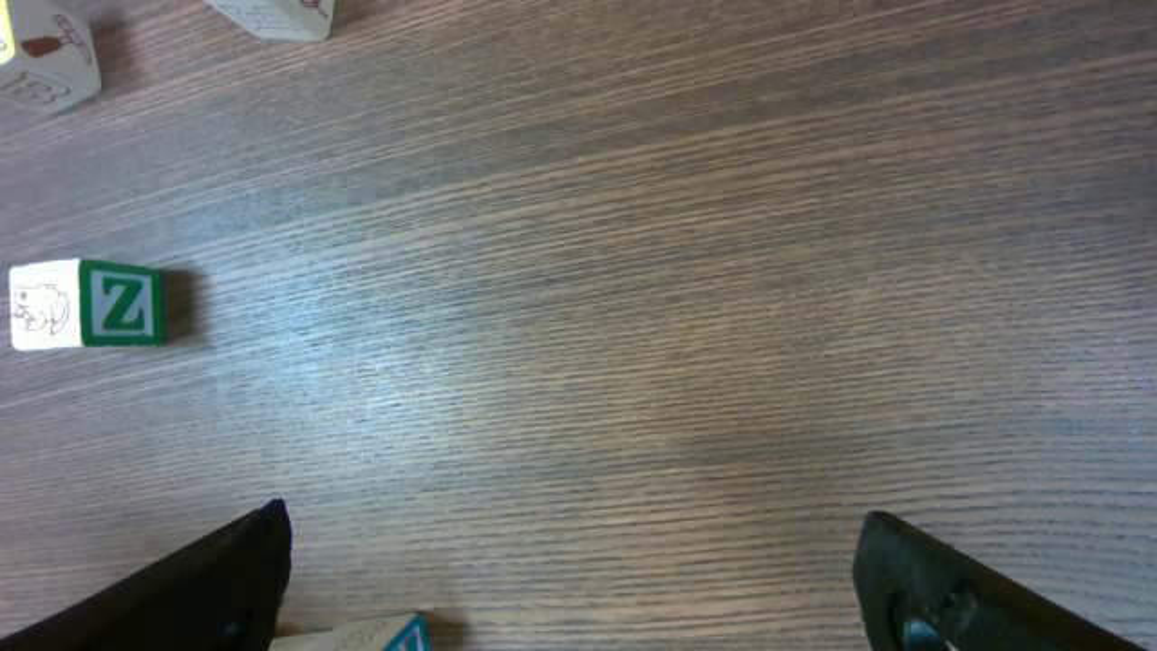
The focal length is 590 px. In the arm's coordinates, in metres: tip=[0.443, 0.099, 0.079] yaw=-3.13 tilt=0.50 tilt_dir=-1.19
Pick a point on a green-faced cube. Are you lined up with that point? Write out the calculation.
Green-faced cube: at (85, 301)
Spot straight below the gripper: (628, 448)
Gap right in the image ≈ -0.179 m
Gap up in the image ≈ 0.044 m
Image right, in the arm's axes = (cos(yaw), sin(yaw)) = (cos(-3.13), sin(-3.13)) = (-1.000, -0.012)
Image up, in the arm's axes = (-sin(yaw), cos(yaw)) = (0.012, -1.000)
Move = gap right × image right + gap up × image up = -0.179 × (-1.000, -0.012) + 0.044 × (0.012, -1.000) = (0.180, -0.042) m
Goal = tip + move = (0.443, 0.099) + (0.180, -0.042) = (0.623, 0.057) m
Distance to move = √(0.180² + (-0.042)²) = 0.185 m
Lined up (within 0.02 m)? 0.185 ≥ 0.02, so no
